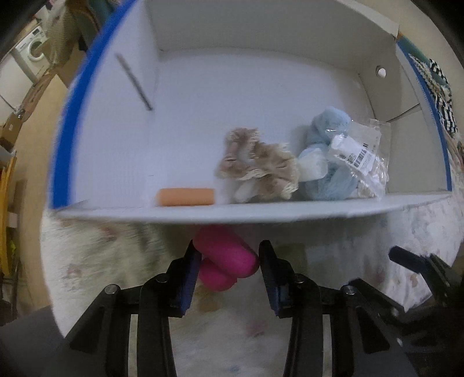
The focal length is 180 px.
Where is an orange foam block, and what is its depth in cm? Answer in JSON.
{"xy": [185, 197], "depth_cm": 15.3}
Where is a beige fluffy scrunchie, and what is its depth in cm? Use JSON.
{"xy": [257, 165], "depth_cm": 14.8}
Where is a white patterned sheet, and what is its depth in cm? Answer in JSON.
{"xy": [115, 261], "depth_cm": 14.3}
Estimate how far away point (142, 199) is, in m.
0.160
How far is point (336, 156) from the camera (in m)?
0.116
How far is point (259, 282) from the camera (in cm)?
15.0
